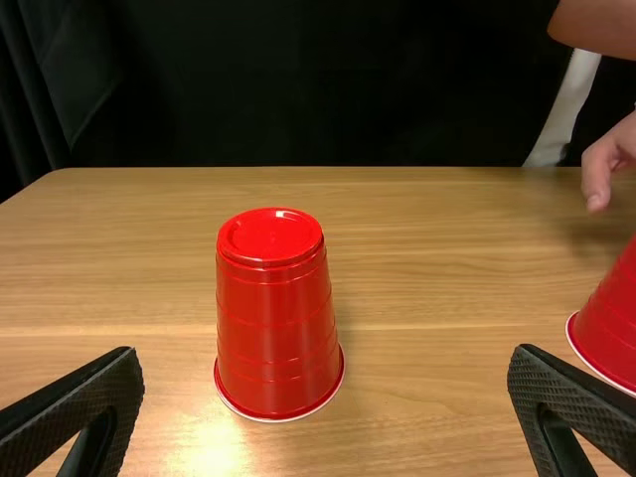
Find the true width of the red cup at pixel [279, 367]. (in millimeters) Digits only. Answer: 69
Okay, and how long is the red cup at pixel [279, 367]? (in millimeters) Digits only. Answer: 135
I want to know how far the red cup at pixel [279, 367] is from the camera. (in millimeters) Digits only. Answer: 229
